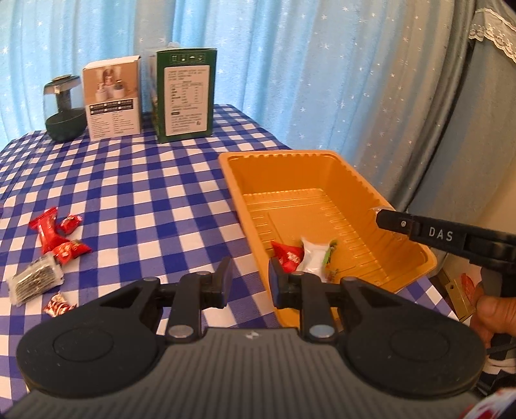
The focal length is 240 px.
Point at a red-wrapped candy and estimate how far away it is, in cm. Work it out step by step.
Position in the image: (288, 255)
Edges: (273, 255), (302, 261)
Apparent span = √((302 − 273)² + (261 − 255)²) = 30 px
Actual span ≈ 3.3 cm
Depth = focal length × actual span ÷ apparent span = 240 × 3.3 ÷ 30 = 26.4 cm
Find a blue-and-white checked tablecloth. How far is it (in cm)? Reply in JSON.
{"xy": [145, 200], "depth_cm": 34.6}
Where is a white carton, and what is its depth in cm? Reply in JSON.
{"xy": [111, 100], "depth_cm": 44.5}
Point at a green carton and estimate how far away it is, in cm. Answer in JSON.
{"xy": [184, 95], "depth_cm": 44.7}
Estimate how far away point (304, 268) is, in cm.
25.7
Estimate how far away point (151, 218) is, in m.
0.320
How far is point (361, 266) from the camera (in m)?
0.295
